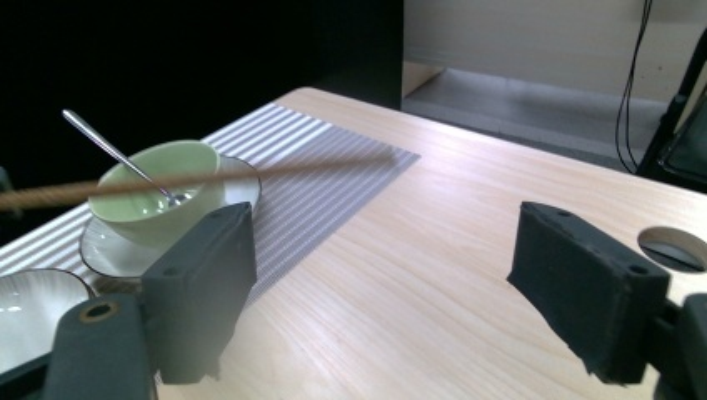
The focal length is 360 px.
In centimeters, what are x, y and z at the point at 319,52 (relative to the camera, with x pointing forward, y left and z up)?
(150.0, 13.7, 60.6)

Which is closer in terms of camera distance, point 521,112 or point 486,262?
point 486,262

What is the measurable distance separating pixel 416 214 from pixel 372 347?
14.4 cm

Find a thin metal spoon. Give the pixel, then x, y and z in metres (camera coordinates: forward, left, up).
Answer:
(117, 154), at (0.367, 0.239, 0.045)

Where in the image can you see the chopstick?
[167,182]

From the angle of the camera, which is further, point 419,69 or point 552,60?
point 419,69

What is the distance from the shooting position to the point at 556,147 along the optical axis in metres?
1.472

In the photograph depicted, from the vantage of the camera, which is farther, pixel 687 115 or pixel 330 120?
pixel 687 115

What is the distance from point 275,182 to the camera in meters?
0.434

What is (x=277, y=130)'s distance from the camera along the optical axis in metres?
0.533

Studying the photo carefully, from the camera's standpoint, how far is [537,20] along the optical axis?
1286 mm

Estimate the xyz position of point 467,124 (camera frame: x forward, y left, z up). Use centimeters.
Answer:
(170.7, -54.3, 35.2)

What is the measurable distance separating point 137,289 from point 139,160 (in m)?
0.133

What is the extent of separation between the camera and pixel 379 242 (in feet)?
1.113

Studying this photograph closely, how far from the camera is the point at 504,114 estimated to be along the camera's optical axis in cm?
171.8

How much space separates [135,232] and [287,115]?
1.028 feet

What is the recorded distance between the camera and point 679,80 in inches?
44.56

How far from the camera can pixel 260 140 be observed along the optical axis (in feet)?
1.695

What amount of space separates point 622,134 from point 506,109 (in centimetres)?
51.3
